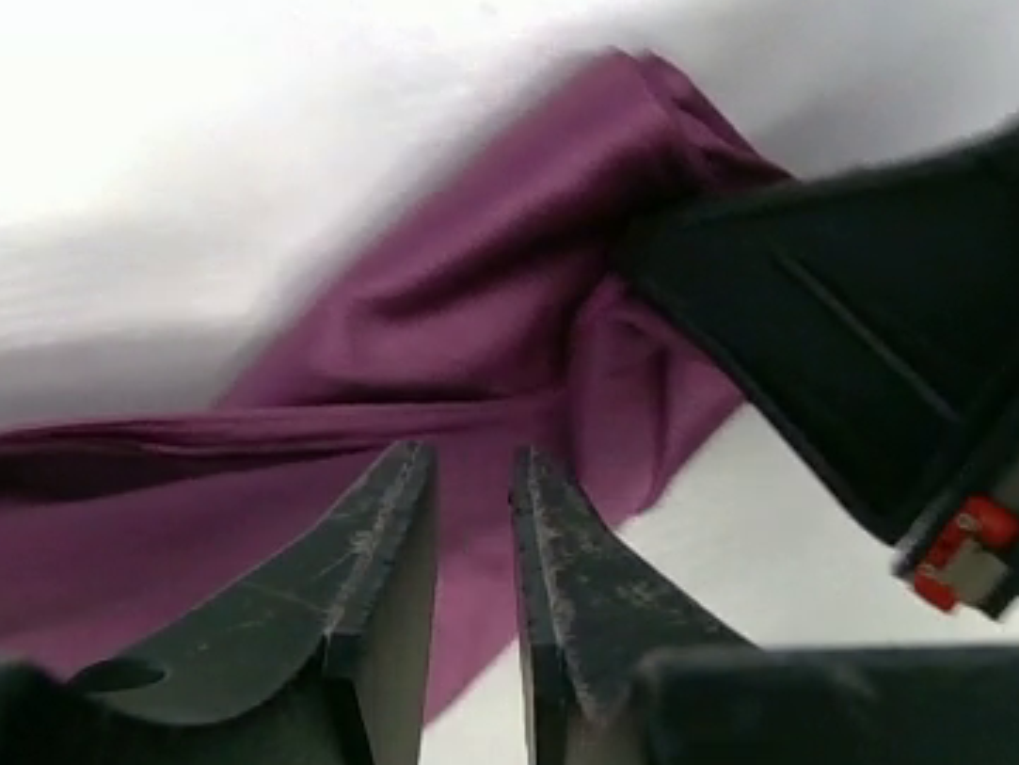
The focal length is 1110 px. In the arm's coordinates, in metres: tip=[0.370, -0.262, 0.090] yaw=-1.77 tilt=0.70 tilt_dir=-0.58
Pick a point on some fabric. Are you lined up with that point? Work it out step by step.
Fabric: at (481, 334)
Where the gripper would land if it went straight down: (379, 342)
Error right in the picture ≈ 0.020 m
Error up in the picture ≈ 0.000 m
Picture right, in the arm's axes = (cos(yaw), sin(yaw)) = (cos(-1.77), sin(-1.77)) = (-0.198, -0.980)
Picture up, in the arm's axes = (-sin(yaw), cos(yaw)) = (0.980, -0.198)
Move = error right · picture right + error up · picture up = 0.020 · (-0.198, -0.980) + 0.000 · (0.980, -0.198) = (-0.004, -0.020) m
Target = tip + move = (0.370, -0.262) + (-0.004, -0.020) = (0.366, -0.282) m
Distance to move = √((-0.004)² + (-0.020)²) = 0.02040 m
Lined up (within 0.02 m)? 0.02040 ≥ 0.02, so no
